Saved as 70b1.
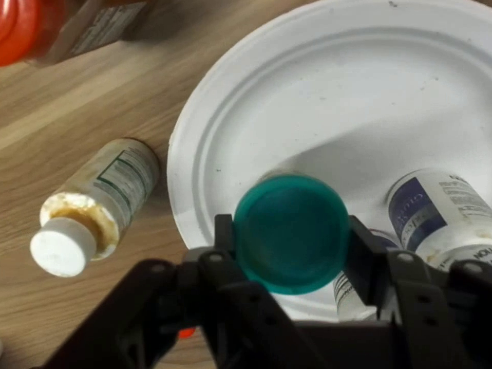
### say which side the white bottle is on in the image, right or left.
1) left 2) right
1

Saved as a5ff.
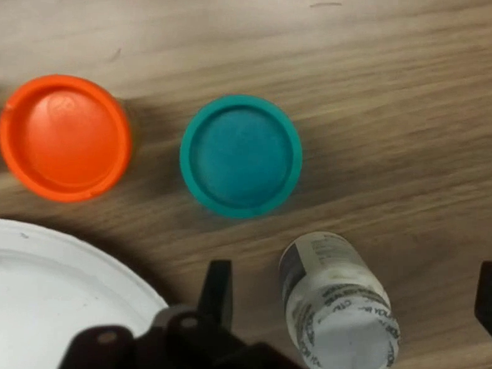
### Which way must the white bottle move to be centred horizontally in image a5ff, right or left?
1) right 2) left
2

